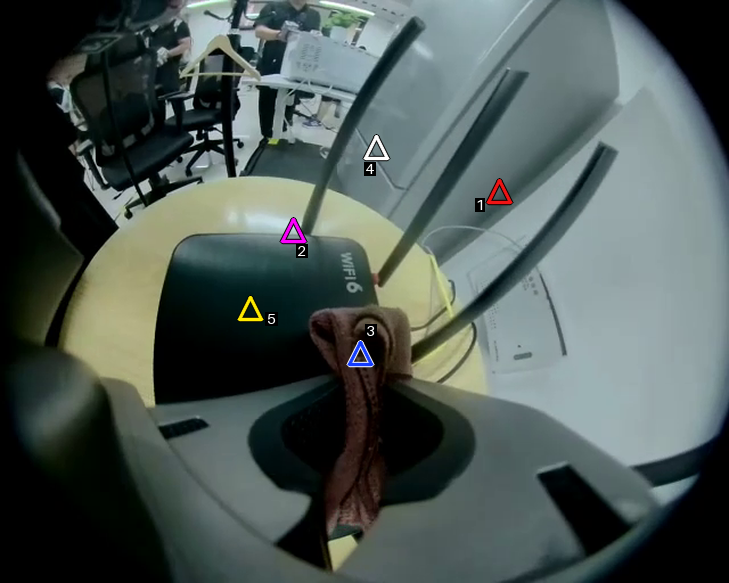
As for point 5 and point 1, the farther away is point 1.
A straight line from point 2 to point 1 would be 0.707 metres long.
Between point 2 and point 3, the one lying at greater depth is point 2.
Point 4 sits 0.435 metres from the camera.
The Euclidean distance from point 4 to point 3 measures 0.579 metres.
